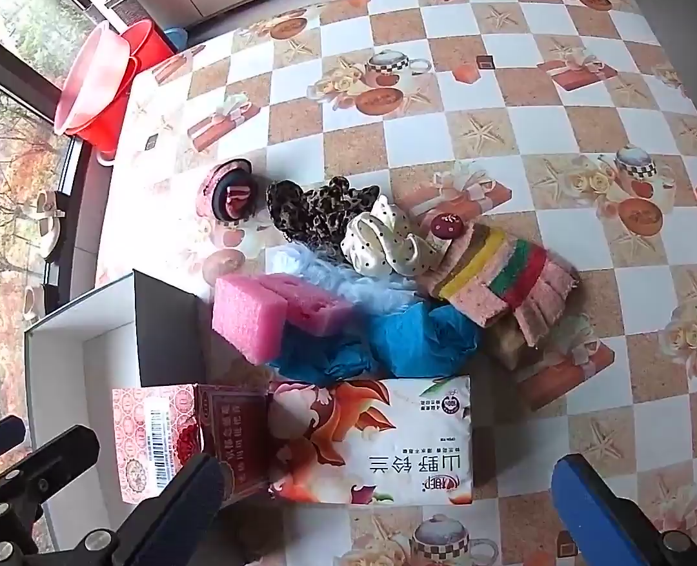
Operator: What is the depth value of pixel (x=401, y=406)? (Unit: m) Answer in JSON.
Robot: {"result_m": 0.261}
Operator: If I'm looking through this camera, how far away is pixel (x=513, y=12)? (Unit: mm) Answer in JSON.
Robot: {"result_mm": 398}
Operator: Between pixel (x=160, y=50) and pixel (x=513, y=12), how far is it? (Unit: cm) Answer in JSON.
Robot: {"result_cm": 138.3}
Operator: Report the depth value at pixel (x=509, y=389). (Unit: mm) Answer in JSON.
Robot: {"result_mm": 303}
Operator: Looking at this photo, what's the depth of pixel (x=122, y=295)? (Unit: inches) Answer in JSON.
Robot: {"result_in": 13.7}
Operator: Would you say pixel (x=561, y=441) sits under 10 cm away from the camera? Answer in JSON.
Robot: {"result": false}
